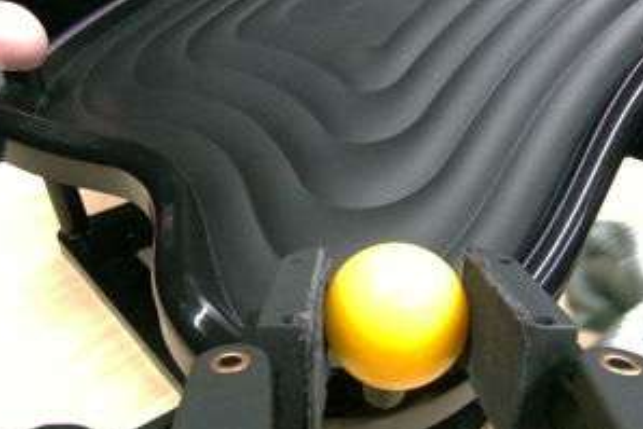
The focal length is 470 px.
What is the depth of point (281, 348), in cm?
7.4
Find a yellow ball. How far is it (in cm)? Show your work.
Location: (395, 302)
Endpoints: (397, 244), (397, 389)
Apparent size = 389 - 244 = 145 px
Real size ≈ 2.9 cm
Depth = focal length · real size / apparent size = 470 · 2.9 / 145 = 9.4 cm
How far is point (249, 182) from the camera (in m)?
0.167
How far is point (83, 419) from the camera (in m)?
0.216
